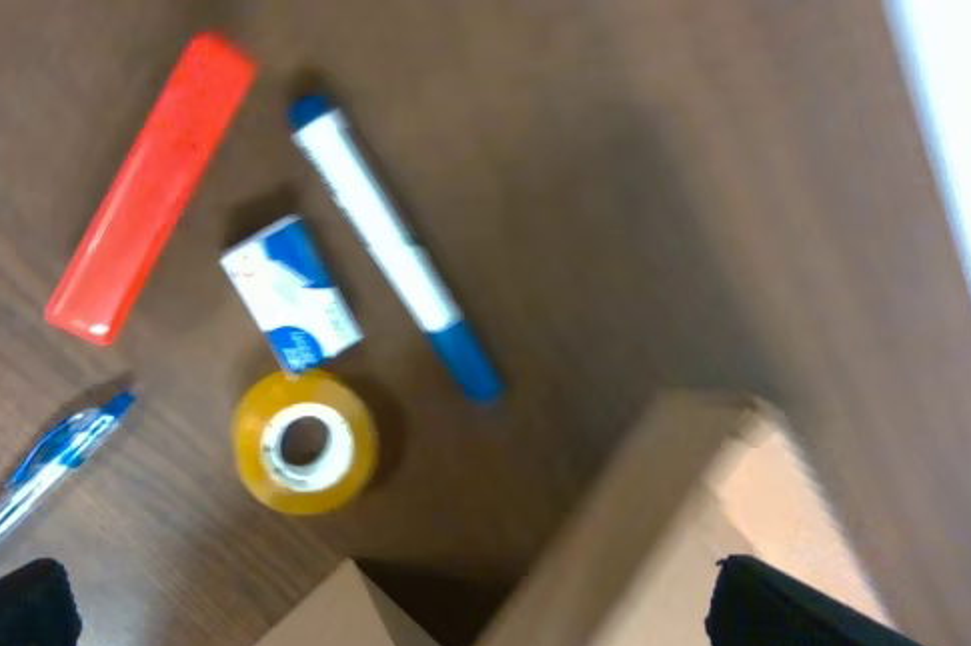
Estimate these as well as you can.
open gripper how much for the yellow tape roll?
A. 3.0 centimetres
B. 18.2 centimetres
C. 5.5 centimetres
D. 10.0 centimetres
C
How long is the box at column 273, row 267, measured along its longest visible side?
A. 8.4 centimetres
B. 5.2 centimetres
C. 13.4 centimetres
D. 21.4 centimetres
B
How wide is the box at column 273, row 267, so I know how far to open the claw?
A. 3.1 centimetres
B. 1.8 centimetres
A
